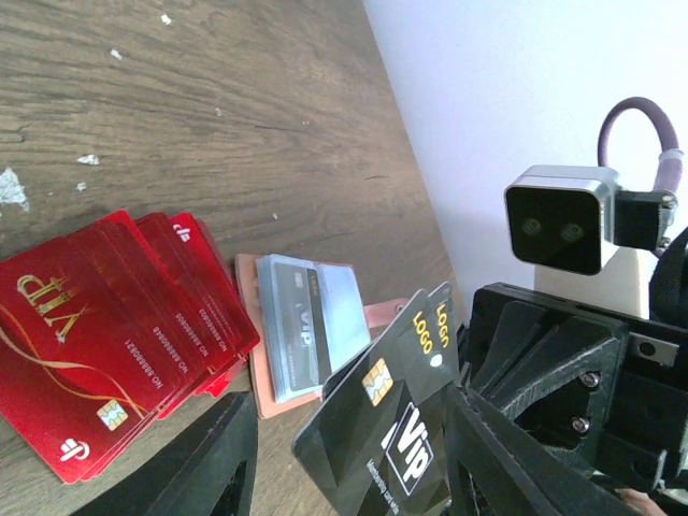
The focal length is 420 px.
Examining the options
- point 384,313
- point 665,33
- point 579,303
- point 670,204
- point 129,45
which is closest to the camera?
point 670,204

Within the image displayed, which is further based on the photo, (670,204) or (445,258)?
(445,258)

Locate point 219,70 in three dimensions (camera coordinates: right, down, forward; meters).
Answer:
(-0.098, -0.145, 0.318)

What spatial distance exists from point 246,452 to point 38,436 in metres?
0.124

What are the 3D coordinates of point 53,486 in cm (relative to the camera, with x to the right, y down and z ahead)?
(-11.3, 8.6, 15.9)

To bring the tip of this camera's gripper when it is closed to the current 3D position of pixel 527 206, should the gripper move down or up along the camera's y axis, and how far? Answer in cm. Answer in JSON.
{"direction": "up", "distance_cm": 5.9}

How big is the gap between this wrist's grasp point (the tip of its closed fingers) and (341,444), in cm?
1.1

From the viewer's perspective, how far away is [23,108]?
0.616 feet

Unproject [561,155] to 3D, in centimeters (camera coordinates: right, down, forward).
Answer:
(33.7, -16.8, 66.2)

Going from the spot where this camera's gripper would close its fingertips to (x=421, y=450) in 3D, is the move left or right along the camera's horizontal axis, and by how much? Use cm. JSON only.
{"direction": "right", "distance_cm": 2.2}

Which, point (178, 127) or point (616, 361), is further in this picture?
point (178, 127)

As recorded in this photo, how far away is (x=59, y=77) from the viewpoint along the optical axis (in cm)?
20.6

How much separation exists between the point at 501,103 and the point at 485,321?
22.72 inches

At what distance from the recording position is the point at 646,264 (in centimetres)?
18.4

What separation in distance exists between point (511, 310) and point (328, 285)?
0.178m

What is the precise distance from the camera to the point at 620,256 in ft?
0.597

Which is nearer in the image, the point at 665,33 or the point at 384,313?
the point at 384,313

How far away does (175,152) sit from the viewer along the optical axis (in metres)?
0.258

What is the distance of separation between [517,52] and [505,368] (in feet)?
2.137

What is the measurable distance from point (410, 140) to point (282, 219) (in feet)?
1.611

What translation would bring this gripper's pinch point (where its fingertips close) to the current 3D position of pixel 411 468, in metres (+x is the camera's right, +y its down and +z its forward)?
(0.018, 0.027, 0.031)

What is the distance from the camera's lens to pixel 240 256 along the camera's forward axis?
0.274 meters

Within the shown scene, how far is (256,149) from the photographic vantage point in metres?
0.331

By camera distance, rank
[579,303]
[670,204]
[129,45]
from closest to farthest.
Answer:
[670,204] → [579,303] → [129,45]

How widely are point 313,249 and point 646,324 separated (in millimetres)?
245

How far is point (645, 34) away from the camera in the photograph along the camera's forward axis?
0.590 metres

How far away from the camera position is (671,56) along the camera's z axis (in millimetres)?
582
